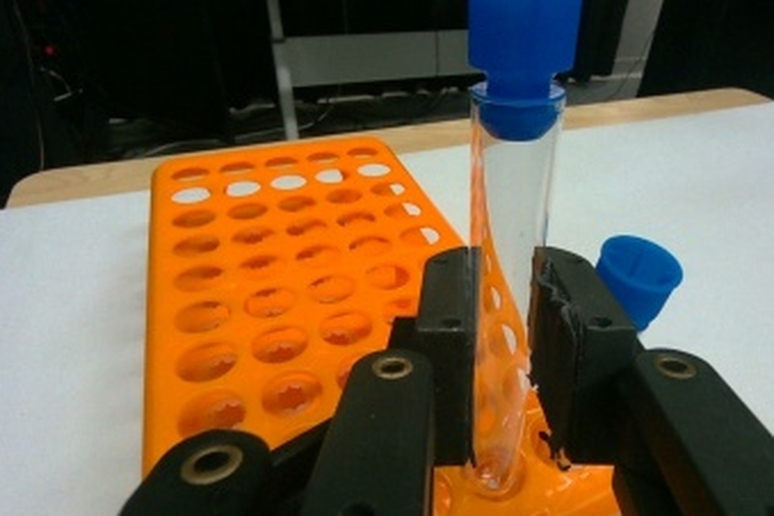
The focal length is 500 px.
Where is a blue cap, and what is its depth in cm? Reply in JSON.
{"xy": [640, 270], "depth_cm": 9.8}
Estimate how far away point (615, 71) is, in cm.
263.7
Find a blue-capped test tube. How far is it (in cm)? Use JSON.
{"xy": [521, 28], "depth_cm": 5.8}
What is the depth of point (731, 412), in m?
0.062
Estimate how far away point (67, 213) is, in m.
0.300
